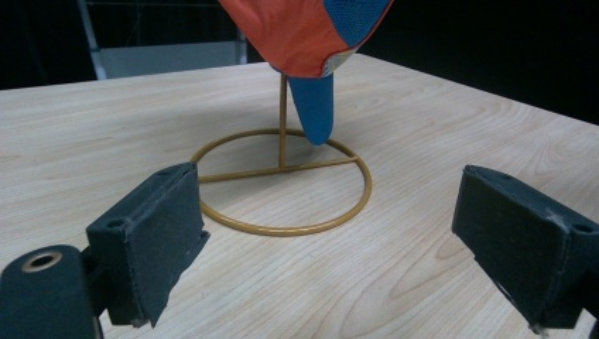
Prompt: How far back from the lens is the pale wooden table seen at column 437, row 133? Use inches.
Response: 14.7 inches.

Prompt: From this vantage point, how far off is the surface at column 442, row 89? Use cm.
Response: 53.6 centimetres.

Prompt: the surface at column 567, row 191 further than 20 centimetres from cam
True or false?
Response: True.

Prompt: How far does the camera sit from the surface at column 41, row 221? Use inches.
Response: 8.0 inches.

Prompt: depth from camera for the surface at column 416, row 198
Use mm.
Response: 255 millimetres.

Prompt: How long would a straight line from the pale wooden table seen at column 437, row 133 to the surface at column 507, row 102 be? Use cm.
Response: 22.8 centimetres.

